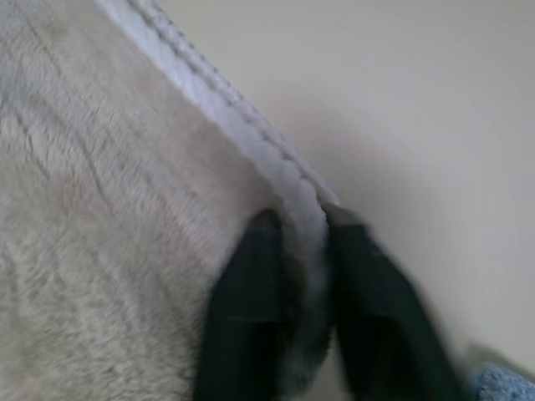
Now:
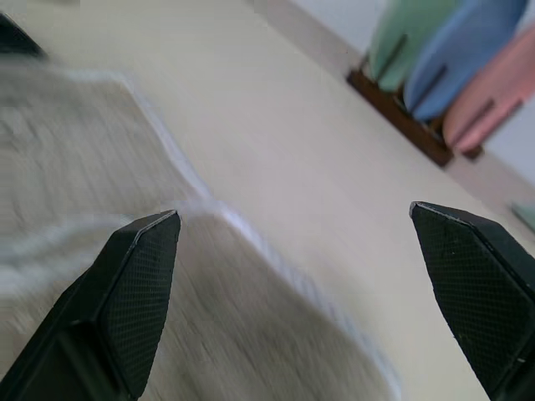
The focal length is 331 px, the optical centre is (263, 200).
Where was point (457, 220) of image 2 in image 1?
on the gripper
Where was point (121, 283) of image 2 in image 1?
on the gripper
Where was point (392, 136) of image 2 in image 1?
out of view
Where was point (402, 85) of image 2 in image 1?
out of view
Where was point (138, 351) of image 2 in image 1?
on the gripper
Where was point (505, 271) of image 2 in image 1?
on the gripper
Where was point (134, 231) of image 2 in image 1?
on the gripper
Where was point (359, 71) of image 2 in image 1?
out of view
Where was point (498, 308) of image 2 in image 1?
on the gripper
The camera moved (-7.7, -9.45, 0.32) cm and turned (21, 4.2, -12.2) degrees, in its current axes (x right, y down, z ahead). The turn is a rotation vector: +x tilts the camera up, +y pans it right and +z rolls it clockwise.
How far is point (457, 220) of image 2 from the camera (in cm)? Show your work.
In image 1: it moves with the camera, so can't triangulate
Depth ≈ 8.0 cm
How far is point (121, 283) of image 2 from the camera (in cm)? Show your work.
In image 1: it moves with the camera, so can't triangulate
Depth ≈ 6.4 cm
